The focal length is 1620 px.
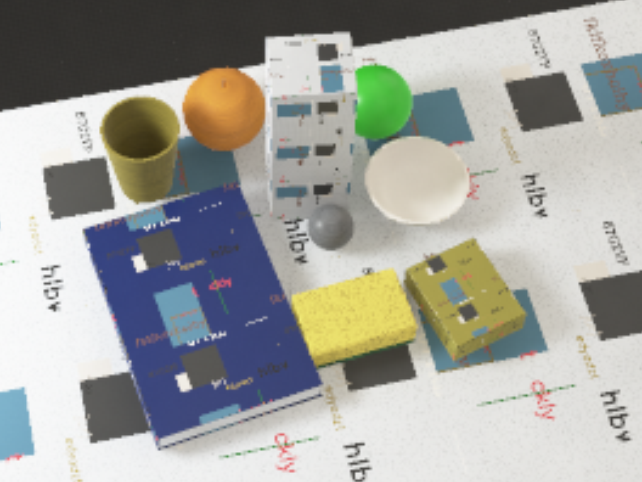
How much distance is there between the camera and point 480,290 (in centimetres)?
144.3

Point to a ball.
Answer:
(329, 227)

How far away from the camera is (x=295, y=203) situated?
4.862 ft

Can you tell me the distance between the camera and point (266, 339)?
1417 mm

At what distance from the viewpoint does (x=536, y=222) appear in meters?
1.513

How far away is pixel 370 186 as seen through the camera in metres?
1.506

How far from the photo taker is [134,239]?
146.4 centimetres

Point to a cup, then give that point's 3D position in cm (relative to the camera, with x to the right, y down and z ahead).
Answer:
(142,137), at (-16.7, -9.7, 150.7)

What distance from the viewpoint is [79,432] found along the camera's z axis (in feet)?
4.569

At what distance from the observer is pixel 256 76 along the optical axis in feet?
5.213
